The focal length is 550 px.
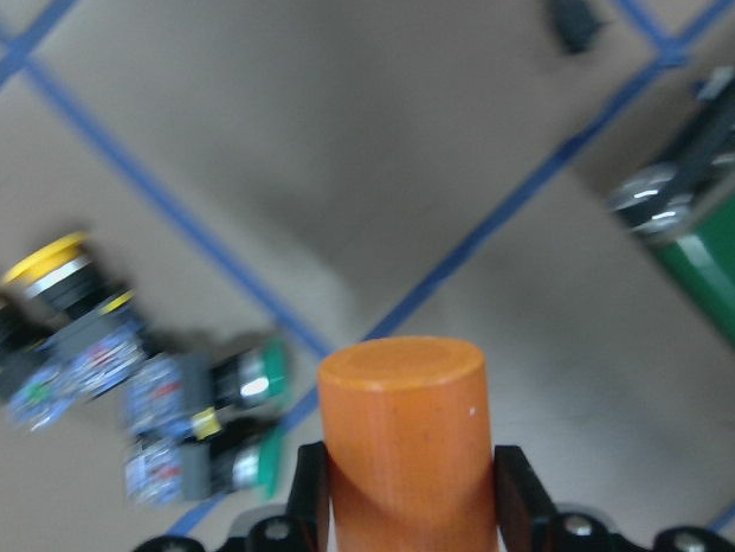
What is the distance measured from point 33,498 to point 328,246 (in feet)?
0.757

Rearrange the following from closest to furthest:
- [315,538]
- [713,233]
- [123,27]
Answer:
[315,538], [713,233], [123,27]

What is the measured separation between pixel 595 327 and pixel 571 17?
0.165 meters

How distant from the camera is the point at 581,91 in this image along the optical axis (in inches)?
11.44

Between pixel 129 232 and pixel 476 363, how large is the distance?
0.743ft

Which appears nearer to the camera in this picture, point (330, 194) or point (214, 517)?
point (330, 194)

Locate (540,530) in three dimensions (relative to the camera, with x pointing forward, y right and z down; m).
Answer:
(0.116, 0.037, 0.054)

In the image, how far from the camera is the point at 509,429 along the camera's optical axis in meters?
0.321

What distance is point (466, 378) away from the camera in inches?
5.48

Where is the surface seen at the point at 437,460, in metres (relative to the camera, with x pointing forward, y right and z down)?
(0.137, 0.017, 0.046)

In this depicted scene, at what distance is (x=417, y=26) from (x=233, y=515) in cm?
29.8

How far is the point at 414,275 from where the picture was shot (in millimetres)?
305

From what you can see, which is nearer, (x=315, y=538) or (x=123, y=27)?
(x=315, y=538)

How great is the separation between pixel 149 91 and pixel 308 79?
8.3 cm

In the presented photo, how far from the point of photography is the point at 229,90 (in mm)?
287

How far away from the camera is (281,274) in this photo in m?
0.304

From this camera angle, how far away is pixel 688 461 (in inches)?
12.90

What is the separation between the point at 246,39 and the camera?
28.3cm

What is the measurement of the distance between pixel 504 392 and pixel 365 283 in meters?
0.103

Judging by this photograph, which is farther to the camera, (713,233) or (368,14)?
(368,14)

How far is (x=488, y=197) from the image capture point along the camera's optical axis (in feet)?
0.981

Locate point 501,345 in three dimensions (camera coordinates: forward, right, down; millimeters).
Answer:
(313, 76, 40)

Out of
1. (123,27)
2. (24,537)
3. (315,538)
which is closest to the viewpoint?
(315,538)
